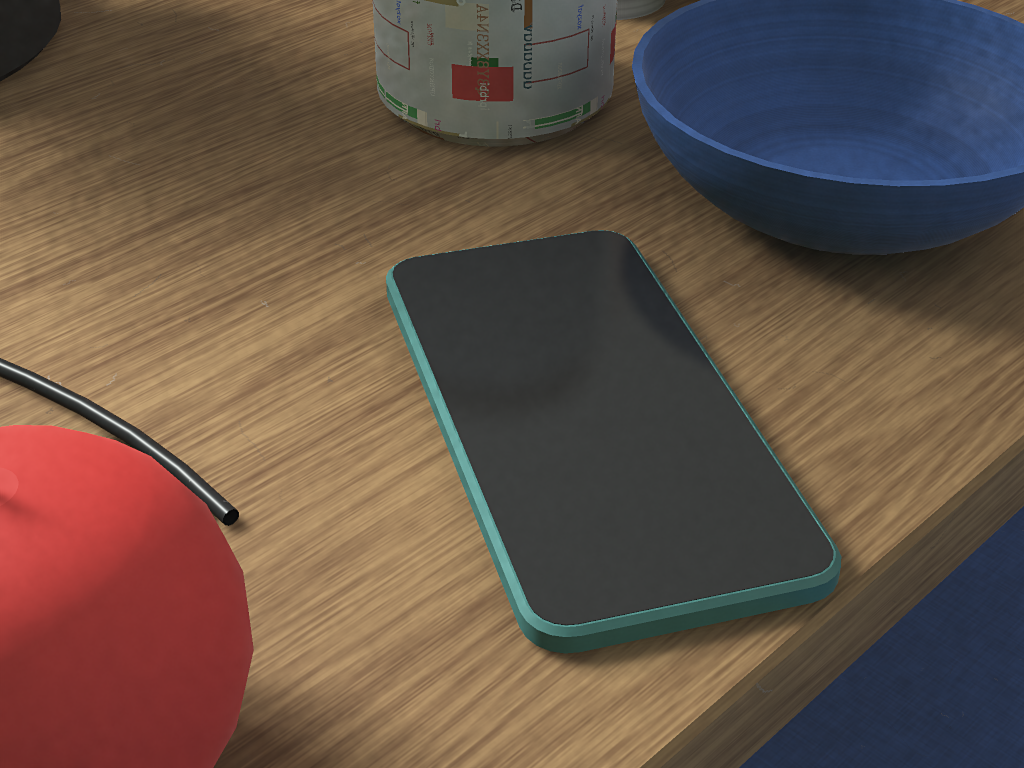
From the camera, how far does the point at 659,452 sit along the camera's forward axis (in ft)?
1.218

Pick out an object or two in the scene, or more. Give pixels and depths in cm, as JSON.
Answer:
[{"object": "bowl", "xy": [842, 117], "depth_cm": 51.4}]

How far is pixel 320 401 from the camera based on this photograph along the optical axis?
15.75 inches

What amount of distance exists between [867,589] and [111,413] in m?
0.192

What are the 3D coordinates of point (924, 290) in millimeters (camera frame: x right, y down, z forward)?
(120, -27, 444)

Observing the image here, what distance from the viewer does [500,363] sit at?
1.313 ft

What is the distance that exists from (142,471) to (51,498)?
20 mm

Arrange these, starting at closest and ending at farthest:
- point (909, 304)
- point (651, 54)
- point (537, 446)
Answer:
point (537, 446) → point (909, 304) → point (651, 54)

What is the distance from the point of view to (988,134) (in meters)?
0.489

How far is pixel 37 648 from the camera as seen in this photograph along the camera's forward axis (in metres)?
0.241

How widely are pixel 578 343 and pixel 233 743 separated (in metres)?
0.149

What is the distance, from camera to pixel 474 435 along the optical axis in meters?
0.376

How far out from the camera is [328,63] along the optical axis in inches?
22.21

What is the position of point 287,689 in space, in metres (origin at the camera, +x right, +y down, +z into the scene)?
(-0.047, 0.064, 0.321)

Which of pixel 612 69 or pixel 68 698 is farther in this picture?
pixel 612 69

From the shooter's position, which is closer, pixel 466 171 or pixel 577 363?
pixel 577 363

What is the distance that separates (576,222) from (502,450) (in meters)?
0.124

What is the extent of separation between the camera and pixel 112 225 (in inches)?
18.54
